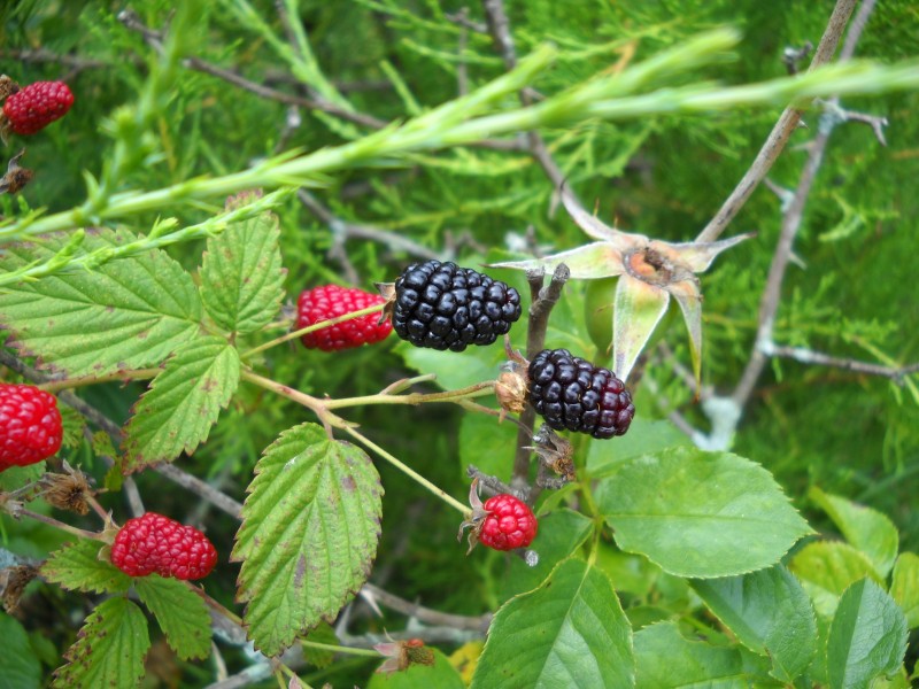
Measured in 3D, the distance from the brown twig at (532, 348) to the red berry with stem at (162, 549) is 73 millimeters.
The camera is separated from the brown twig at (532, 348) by 217 millimeters.
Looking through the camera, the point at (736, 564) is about 218 millimeters away.
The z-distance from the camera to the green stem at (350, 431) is 223 millimeters.
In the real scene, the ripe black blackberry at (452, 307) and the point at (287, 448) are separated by 40 millimeters, point to point.
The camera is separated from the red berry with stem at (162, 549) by 214 millimeters.
